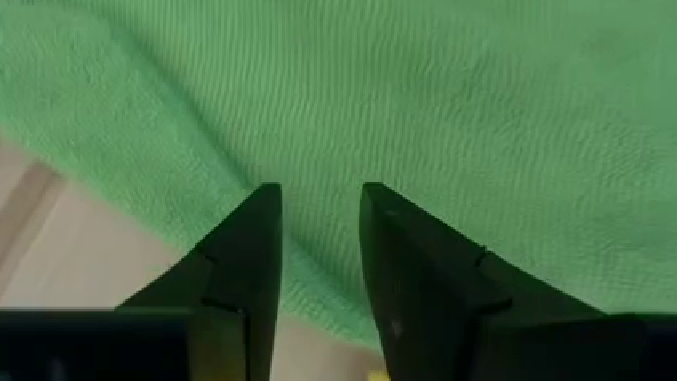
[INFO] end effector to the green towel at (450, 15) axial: 4.7 centimeters
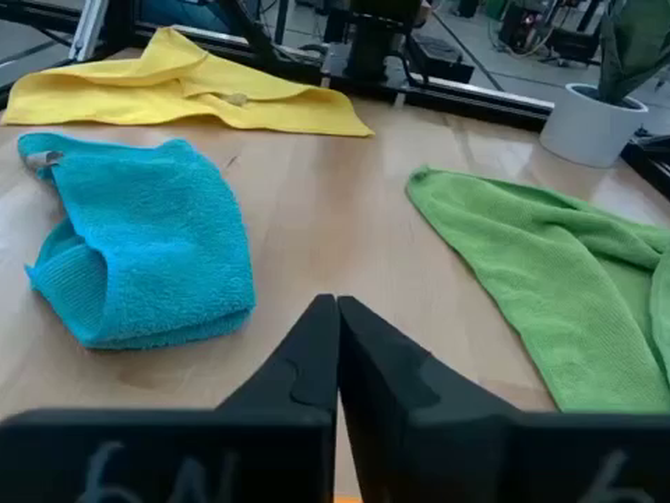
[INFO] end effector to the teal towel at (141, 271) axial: 10.2 centimeters
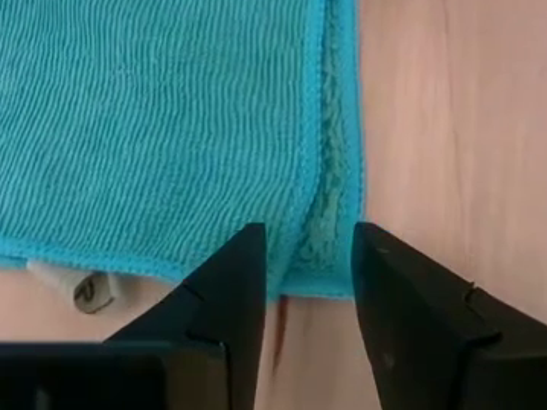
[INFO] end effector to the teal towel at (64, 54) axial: 5.8 centimeters
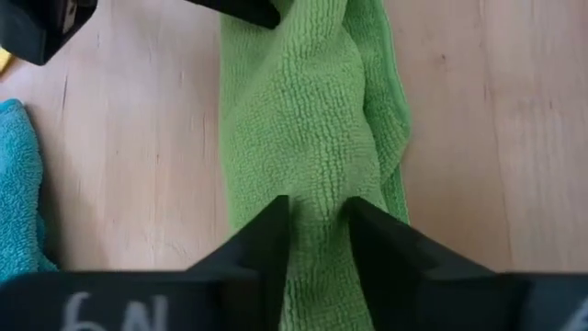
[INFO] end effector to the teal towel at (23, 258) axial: 5.5 centimeters
